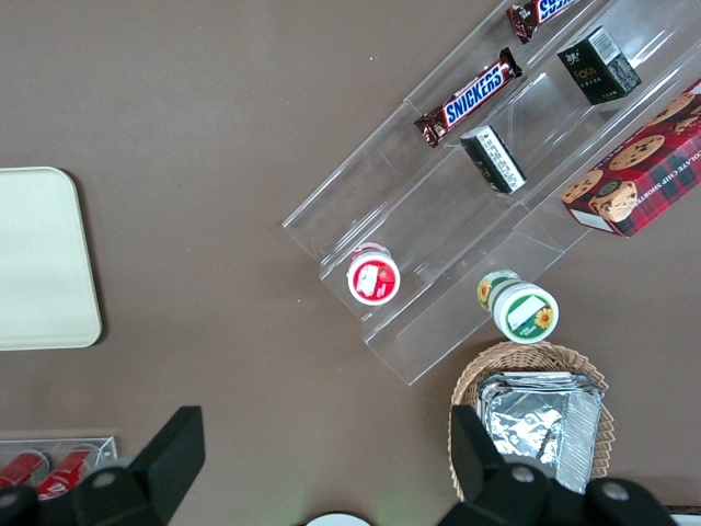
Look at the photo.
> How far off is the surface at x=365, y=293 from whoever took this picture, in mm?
About 411 millimeters.
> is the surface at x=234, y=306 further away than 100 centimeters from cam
No.
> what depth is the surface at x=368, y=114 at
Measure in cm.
About 56.3 centimeters.
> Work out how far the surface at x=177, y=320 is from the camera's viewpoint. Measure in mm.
About 627 millimeters.
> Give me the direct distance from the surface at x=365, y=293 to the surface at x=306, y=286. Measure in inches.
About 8.6 inches.
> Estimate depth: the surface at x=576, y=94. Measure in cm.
About 55.9 centimeters.
